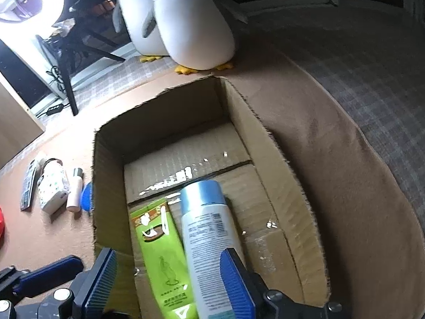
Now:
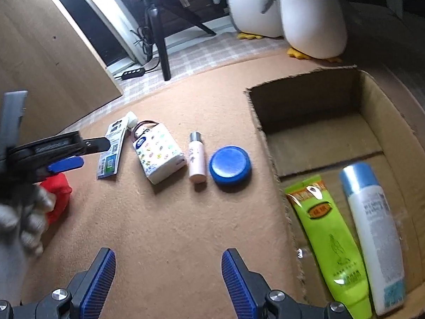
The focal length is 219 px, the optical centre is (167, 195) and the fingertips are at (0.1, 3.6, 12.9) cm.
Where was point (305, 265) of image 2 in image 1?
[142, 284]
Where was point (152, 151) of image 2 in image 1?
[45, 189]
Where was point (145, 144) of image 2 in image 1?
[42, 182]
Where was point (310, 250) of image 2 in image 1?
[146, 270]
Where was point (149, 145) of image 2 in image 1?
[44, 183]
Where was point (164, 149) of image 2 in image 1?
[52, 186]
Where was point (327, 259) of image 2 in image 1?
[157, 279]
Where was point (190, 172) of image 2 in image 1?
[67, 204]
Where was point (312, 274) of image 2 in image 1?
[149, 292]
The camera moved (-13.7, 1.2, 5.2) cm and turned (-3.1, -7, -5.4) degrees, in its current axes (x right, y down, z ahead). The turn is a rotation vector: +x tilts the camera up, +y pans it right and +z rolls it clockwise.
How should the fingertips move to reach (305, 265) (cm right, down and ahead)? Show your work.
Match in image 1: (142, 284)
Lens distortion: too large to triangulate
Depth: about 16.9 cm
Right of the camera: about 13.2 cm
Down from the camera: about 6.7 cm
Offset = (right, down, depth) - fingertips = (13.2, 6.7, 16.9) - (0.1, 3.6, 12.9) = (13.1, 3.1, 4.0) cm
Between the fingers? no
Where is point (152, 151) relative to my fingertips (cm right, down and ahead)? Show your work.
Match in image 1: (45, 189)
Lens distortion: too large to triangulate
Depth: about 28.4 cm
Right of the camera = (x - centre x) * depth / focal length = (152 - 167) * 28.4 / 219 = -1.9 cm
Down from the camera = (y - centre y) * depth / focal length = (151 - 195) * 28.4 / 219 = -5.7 cm
Offset = (right, down, depth) - fingertips = (-1.9, -5.7, 28.4) - (0.1, 3.6, 12.9) = (-2.0, -9.3, 15.5) cm
Between the fingers? no
